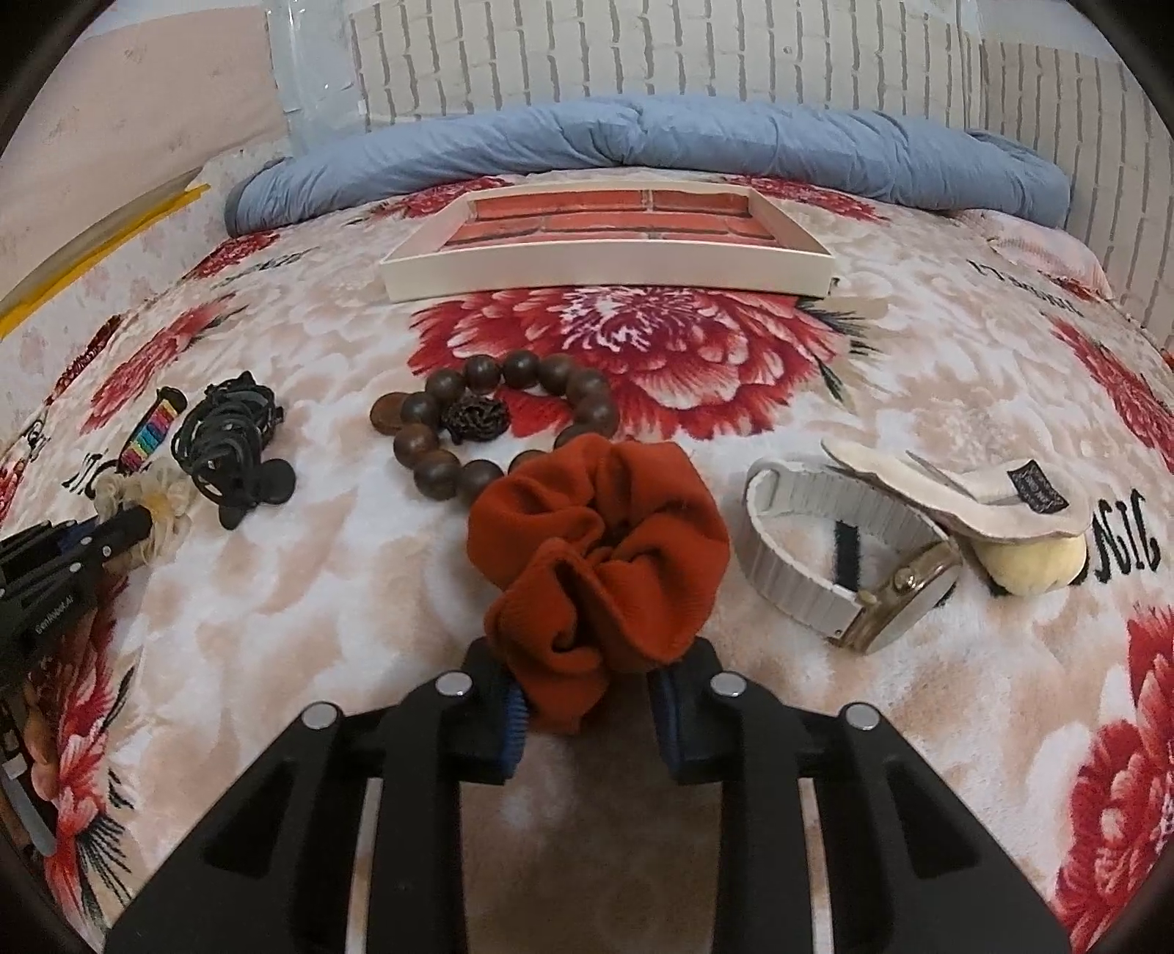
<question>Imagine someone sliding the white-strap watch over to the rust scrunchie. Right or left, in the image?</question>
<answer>Left</answer>
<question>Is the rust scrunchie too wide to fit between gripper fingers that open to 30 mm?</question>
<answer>Yes</answer>
